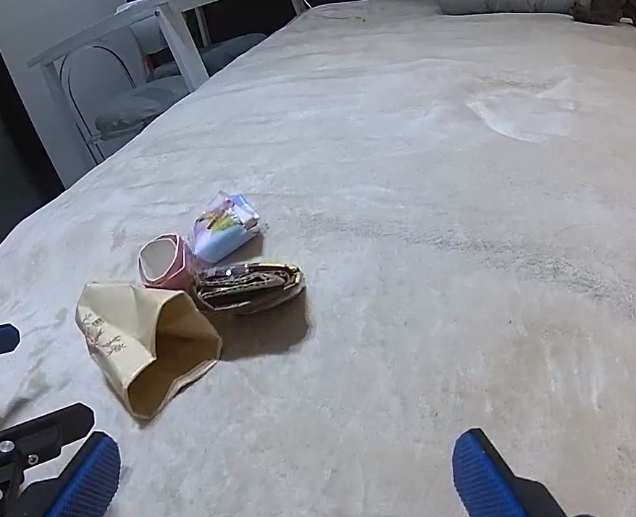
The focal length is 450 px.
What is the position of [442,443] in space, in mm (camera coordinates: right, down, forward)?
(57, 80, 180)

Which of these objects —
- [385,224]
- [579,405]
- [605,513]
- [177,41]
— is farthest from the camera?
[177,41]

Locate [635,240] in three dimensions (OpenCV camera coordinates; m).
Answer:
(0.210, -0.019, 0.240)

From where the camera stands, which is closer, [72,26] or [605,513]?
[605,513]

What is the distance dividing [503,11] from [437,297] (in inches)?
47.56

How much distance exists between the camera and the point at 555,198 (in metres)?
0.289

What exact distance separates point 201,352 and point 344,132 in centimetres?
28.6

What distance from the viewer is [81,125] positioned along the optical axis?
129.3 centimetres

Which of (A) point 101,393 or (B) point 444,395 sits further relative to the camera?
(A) point 101,393

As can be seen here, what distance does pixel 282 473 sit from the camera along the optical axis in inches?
7.33

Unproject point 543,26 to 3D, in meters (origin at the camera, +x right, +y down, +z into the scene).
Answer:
(0.529, -0.556, 0.841)

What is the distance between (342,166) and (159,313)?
22.3cm

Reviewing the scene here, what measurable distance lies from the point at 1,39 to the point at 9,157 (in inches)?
19.22

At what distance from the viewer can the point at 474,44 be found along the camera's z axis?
28.27 inches

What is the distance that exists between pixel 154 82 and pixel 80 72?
27.4cm

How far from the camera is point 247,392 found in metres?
0.226

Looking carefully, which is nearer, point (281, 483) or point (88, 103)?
point (281, 483)

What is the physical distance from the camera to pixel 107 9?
172.6 cm

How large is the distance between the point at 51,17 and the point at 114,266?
1777 millimetres

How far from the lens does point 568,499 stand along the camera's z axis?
0.142 meters

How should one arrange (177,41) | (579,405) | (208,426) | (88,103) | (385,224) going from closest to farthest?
(579,405) → (208,426) → (385,224) → (177,41) → (88,103)

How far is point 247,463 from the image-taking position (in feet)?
0.635

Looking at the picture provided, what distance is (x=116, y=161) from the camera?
572mm
